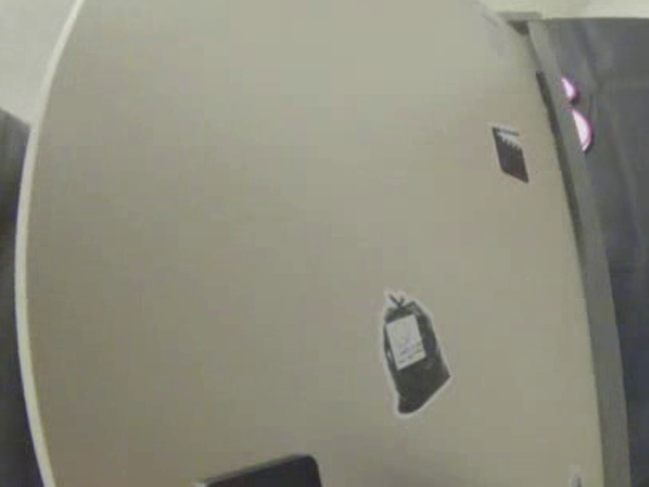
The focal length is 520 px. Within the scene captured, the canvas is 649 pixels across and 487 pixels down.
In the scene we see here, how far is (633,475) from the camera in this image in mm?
654

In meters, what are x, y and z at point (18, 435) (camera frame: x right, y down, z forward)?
(-0.590, 0.336, 0.788)

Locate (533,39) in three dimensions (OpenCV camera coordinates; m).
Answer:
(0.173, -0.233, 0.432)

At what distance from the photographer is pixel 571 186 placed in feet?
1.25

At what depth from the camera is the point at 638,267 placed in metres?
0.73

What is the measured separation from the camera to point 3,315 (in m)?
0.86

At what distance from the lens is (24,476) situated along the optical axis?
75.6cm

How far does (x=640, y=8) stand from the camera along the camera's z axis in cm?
138.3

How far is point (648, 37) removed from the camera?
31.75 inches

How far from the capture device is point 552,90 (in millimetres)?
419

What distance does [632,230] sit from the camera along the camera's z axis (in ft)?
2.43
